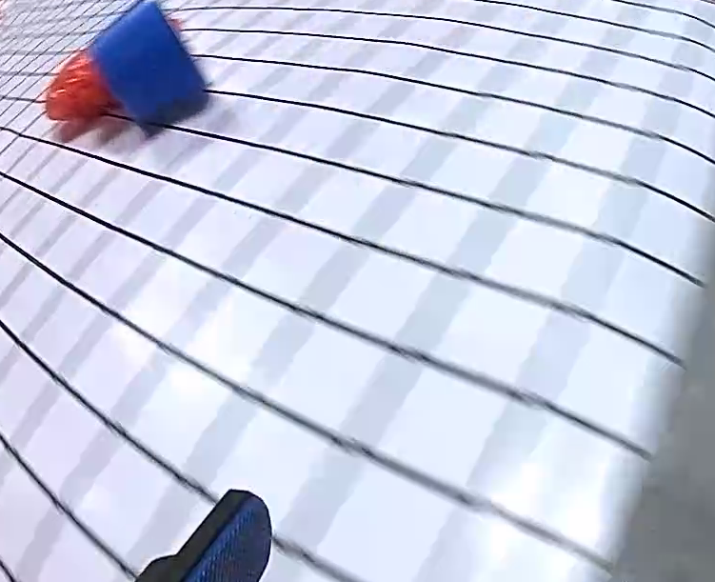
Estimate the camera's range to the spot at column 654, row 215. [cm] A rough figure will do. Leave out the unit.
22
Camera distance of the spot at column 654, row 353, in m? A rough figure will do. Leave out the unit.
0.18
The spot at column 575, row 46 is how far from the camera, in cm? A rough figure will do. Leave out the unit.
31
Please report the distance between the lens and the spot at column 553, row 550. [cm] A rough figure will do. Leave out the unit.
15
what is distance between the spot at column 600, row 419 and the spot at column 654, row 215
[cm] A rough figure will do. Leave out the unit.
10
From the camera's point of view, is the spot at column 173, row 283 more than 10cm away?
Yes.
